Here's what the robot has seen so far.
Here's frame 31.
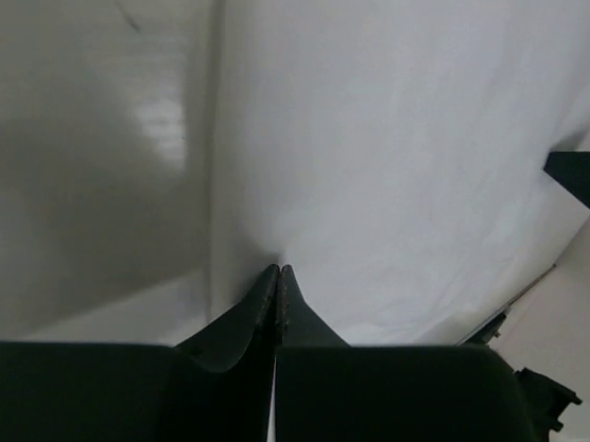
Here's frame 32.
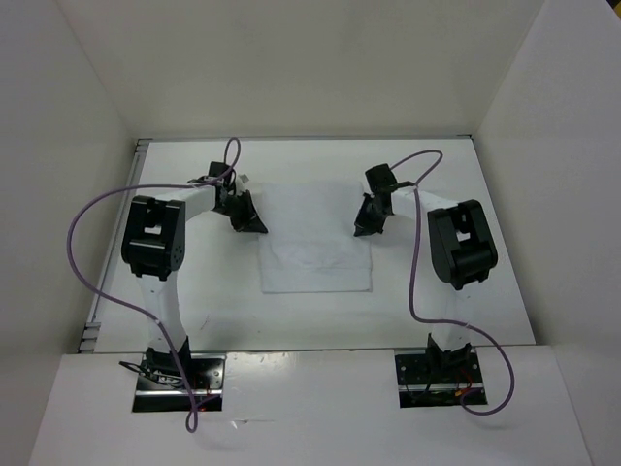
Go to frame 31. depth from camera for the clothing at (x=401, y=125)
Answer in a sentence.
I'd say 156 mm.
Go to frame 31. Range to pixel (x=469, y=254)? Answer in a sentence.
I'd say 326 mm.
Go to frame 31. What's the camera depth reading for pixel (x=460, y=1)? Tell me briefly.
About 136 mm from the camera.
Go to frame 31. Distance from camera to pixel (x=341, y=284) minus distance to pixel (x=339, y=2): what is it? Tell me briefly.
By about 96 mm.
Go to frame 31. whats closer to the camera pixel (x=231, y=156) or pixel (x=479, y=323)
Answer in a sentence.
Pixel (x=231, y=156) is closer to the camera.
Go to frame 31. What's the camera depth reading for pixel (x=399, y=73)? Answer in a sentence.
It's roughly 137 mm from the lens.
